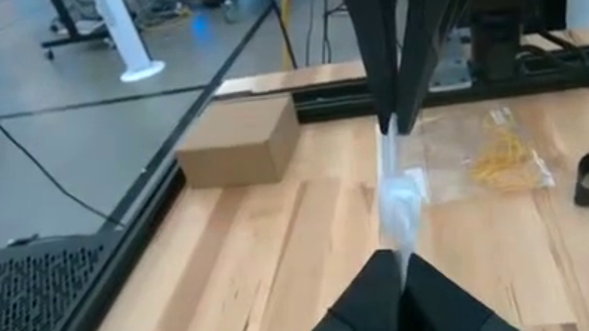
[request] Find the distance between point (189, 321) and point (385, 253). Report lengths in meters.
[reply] approx. 0.31 meters
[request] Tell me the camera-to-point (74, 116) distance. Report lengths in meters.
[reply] approx. 3.12 meters
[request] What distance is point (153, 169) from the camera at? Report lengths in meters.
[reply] approx. 2.28 meters
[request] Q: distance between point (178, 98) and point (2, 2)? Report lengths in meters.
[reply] approx. 3.55 meters
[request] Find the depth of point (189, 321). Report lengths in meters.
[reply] approx. 0.38 meters
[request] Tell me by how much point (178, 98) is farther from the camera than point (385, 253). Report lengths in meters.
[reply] approx. 2.85 meters
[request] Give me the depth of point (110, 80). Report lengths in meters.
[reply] approx. 3.54 meters
